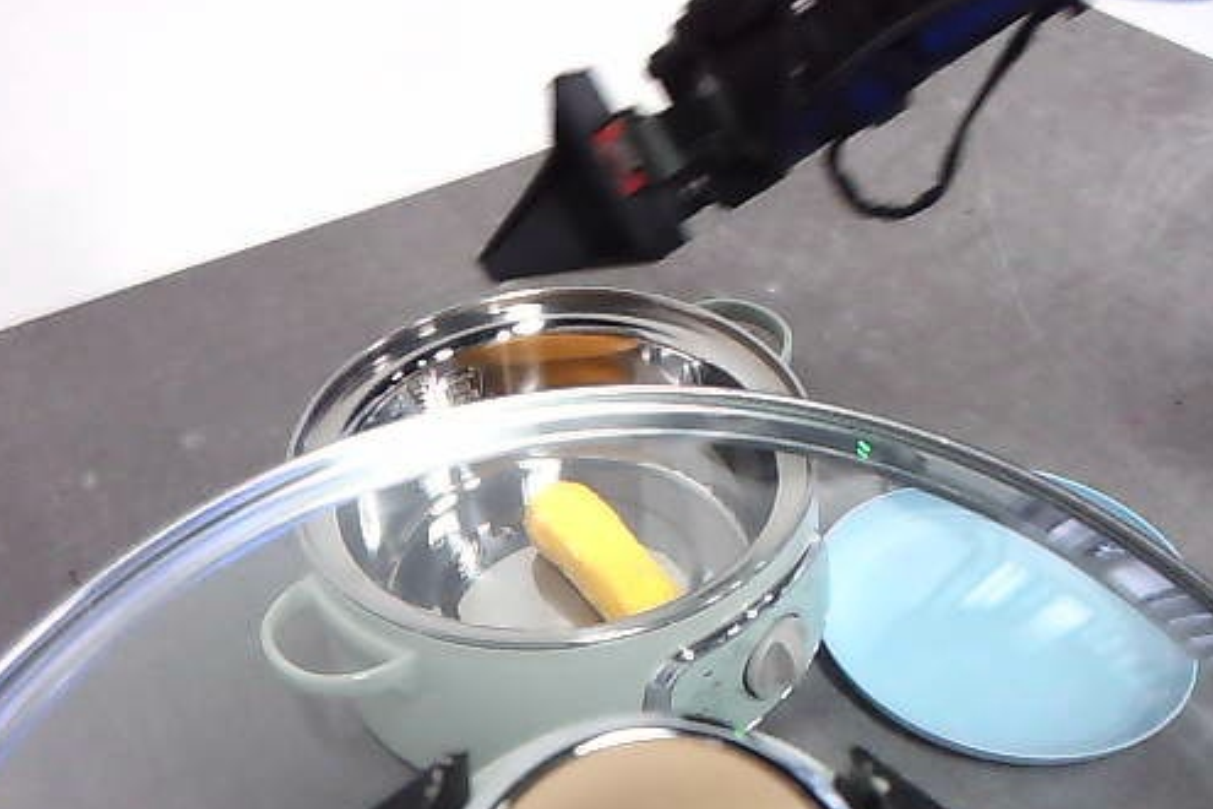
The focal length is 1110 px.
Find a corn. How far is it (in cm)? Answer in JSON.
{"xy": [579, 535], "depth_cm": 53.3}
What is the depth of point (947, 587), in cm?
59.6
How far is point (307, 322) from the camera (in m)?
0.79
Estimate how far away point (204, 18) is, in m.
0.75
